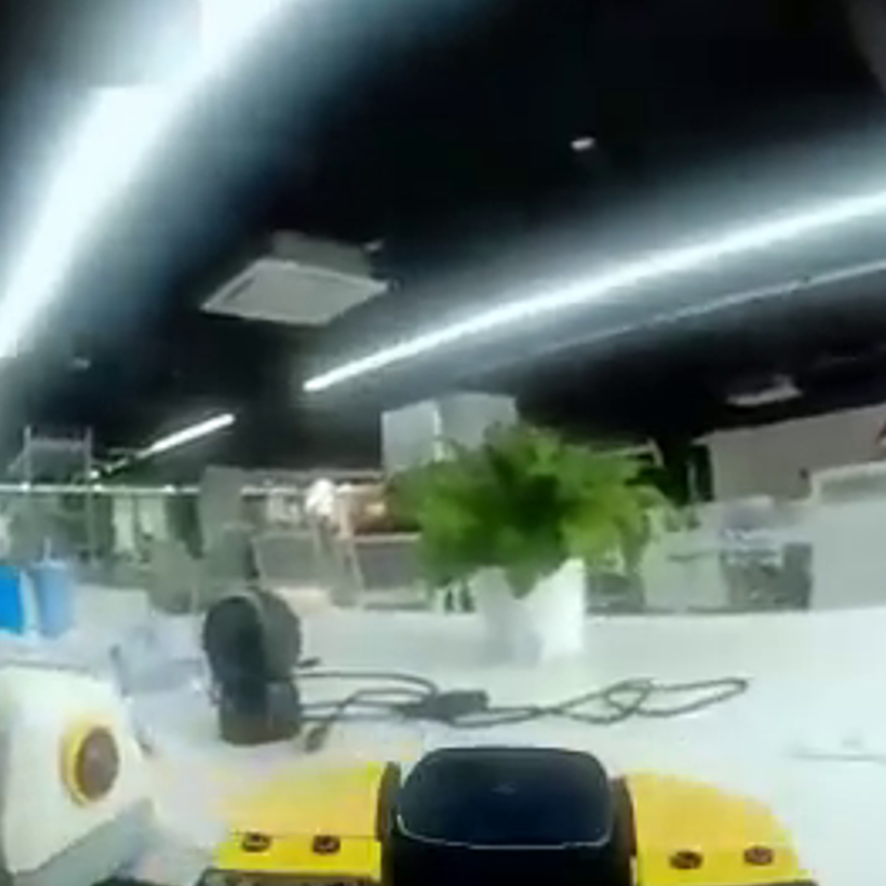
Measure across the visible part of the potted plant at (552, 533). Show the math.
Physical size ≈ 30.4 cm
Opposite edges: (443, 584), (651, 488)
Size in pixels = √((651 − 443)² + (584 − 488)²) = 229 px
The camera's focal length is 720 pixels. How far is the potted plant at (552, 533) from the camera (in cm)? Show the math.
Distance from the camera = focal length × physical size ÷ size in pixels = 720 × 30.4 ÷ 229 = 95.6 cm
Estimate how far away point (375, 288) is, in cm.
411.5
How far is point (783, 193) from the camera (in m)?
3.60
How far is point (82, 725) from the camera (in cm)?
16.3
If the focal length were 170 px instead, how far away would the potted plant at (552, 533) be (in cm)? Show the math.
Distance from the camera = focal length × physical size ÷ size in pixels = 170 × 30.4 ÷ 229 = 22.6 cm
